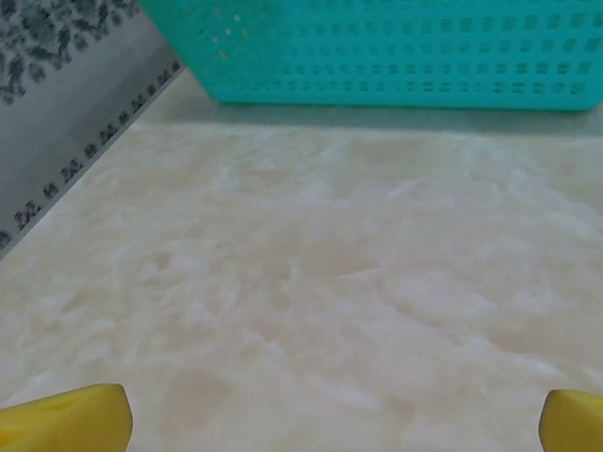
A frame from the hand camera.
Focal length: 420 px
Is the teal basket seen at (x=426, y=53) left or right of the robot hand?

Right, I think.

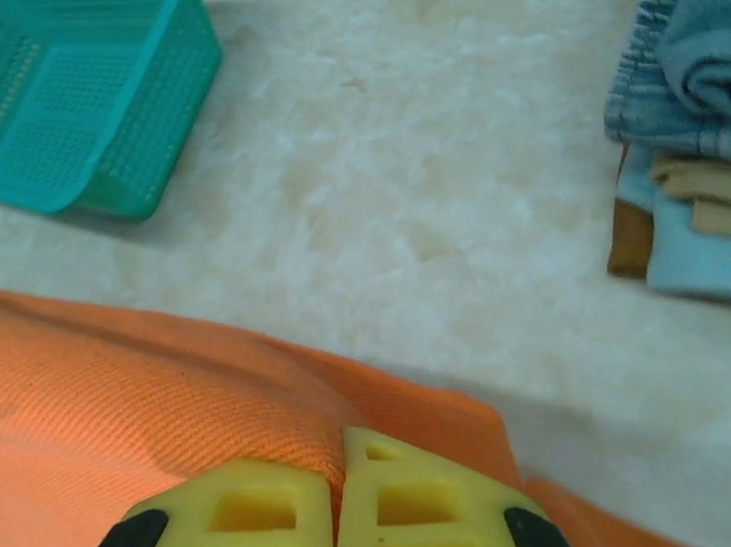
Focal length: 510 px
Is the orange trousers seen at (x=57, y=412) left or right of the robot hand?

Left, I think.

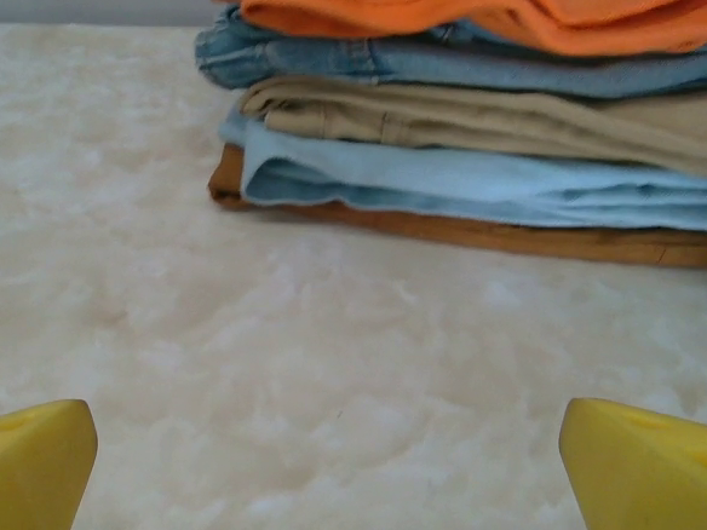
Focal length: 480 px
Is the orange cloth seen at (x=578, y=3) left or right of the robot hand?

Right, I think.

